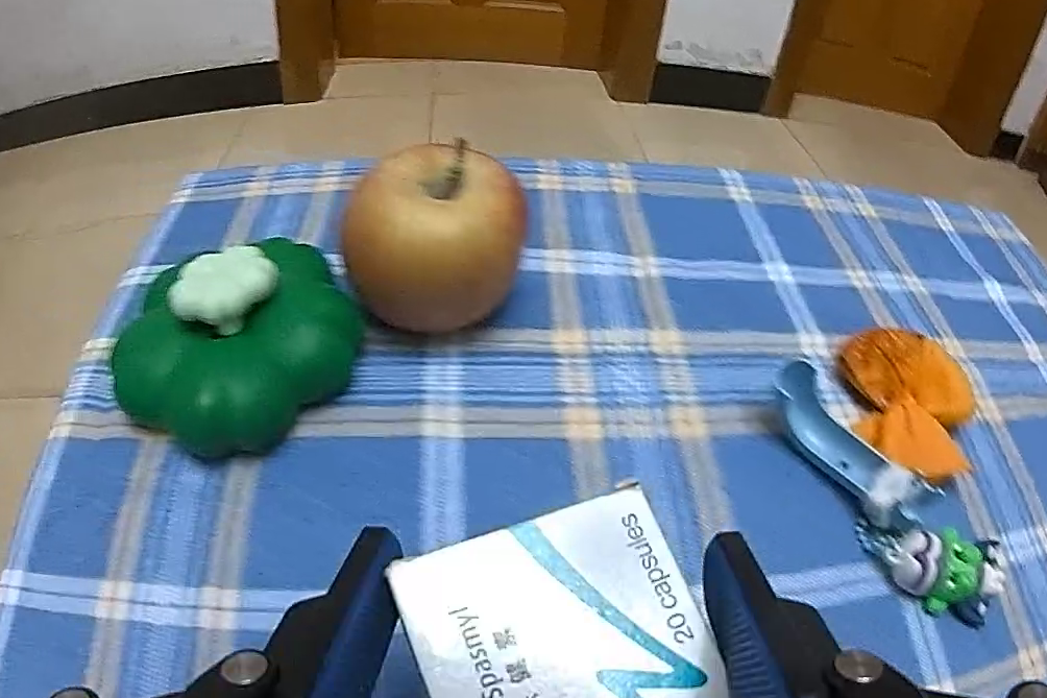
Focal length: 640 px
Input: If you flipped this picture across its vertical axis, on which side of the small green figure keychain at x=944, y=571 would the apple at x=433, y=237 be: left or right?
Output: right
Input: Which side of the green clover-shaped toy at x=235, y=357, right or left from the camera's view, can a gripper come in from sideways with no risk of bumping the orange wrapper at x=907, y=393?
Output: left
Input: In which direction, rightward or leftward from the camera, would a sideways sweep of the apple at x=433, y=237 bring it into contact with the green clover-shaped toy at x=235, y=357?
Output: leftward
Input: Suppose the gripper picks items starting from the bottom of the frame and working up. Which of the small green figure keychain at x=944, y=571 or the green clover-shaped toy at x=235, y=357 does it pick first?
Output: the small green figure keychain
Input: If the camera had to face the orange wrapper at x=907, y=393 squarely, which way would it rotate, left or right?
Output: right
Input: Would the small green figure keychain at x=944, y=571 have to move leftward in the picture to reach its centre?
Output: yes
